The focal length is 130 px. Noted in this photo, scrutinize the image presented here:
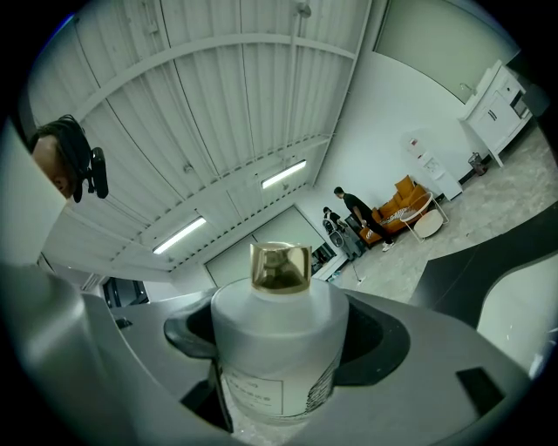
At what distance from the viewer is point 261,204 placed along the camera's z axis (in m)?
3.932

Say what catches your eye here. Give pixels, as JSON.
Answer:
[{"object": "frosted white bottle", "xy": [274, 348]}, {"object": "counter", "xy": [462, 260]}]

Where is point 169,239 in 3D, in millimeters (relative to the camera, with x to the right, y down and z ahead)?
(-2016, 272, 1936)

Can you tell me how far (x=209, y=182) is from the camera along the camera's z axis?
2.073 m

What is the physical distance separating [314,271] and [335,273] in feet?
2.136

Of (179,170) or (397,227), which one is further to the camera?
(397,227)

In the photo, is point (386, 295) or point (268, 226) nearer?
point (386, 295)

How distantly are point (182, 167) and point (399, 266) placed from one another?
3.392m

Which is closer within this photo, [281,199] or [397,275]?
[397,275]

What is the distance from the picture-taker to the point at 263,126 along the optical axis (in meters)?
1.852

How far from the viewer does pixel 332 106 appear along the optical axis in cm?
219.0

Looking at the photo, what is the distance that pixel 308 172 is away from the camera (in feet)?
13.386

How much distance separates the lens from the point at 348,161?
9.825 ft

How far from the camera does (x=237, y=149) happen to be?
1.919 metres

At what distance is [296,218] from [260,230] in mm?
1279

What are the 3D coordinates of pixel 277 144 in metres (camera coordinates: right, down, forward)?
(-0.081, -1.591, 2.350)

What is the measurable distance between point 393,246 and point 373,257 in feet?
1.727

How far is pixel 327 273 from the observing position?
3718 mm
